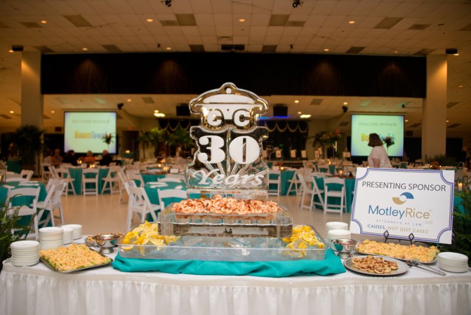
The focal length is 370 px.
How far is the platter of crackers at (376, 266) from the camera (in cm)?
185.4
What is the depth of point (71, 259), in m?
1.901
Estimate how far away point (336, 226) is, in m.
2.340
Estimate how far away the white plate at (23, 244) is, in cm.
190.9
